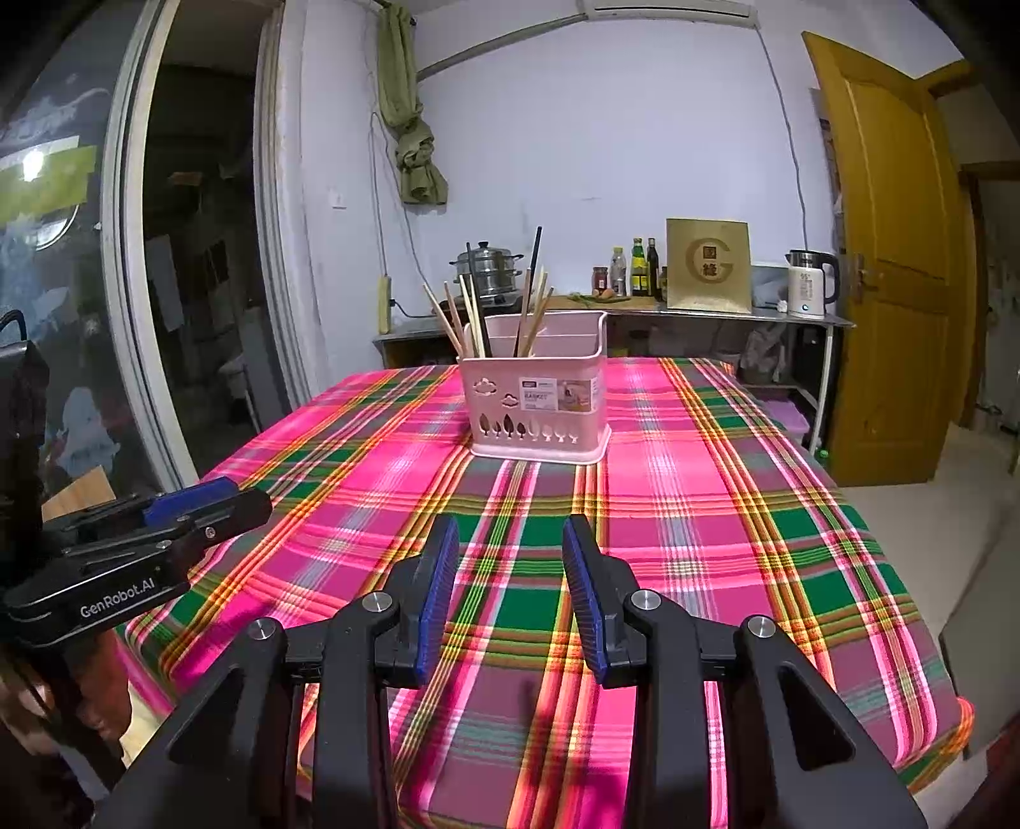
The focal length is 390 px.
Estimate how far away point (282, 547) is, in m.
0.302
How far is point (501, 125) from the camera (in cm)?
141.7
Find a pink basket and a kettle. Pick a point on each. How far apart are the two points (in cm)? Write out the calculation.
Pink basket: at (540, 407), depth ~ 38.3 cm
Kettle: at (805, 300), depth ~ 98.1 cm
Difference across the image ~ 104.5 cm
Depth difference = 98.1 - 38.3 = 59.8 cm
Distance = sqrt(difference across the image**2 + depth difference**2) = sqrt(104.5**2 + 59.8**2) = 120.4 cm
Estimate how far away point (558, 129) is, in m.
1.363
